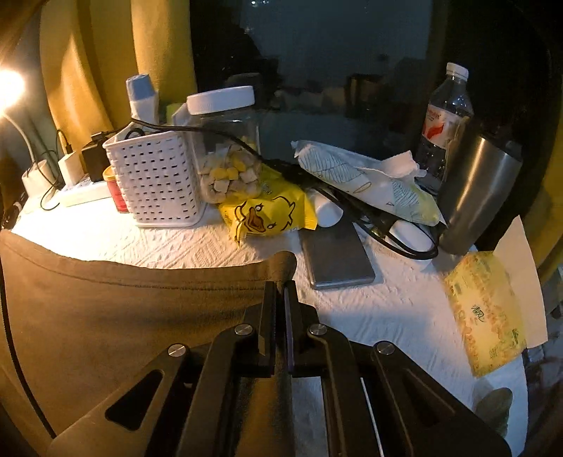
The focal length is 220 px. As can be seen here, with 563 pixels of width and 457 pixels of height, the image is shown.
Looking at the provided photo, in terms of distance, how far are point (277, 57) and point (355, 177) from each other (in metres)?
0.288

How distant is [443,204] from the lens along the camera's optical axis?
0.210 meters

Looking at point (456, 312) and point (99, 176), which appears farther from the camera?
point (99, 176)

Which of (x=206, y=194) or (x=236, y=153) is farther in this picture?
(x=206, y=194)

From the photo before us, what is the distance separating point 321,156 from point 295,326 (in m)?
0.143

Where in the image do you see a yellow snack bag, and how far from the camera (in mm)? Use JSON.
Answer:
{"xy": [267, 214], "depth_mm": 207}

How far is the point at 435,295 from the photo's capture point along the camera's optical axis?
17.5 centimetres

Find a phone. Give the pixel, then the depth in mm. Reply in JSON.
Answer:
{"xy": [334, 253], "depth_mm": 210}

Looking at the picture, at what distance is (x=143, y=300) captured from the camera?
15.0 centimetres

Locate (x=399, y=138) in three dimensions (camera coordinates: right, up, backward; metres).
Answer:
(0.268, 0.203, -0.399)

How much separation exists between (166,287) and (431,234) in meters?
0.280

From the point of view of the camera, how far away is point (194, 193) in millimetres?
224

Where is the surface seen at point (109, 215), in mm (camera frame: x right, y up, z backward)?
(-250, 21, -249)

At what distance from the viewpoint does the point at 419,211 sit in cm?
19.6

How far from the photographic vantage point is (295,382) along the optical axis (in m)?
0.127

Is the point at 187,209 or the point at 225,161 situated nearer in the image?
the point at 225,161

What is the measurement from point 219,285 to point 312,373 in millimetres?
122

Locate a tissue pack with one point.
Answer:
(487,313)

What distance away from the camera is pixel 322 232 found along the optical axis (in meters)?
0.228

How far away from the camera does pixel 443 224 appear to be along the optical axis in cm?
20.6
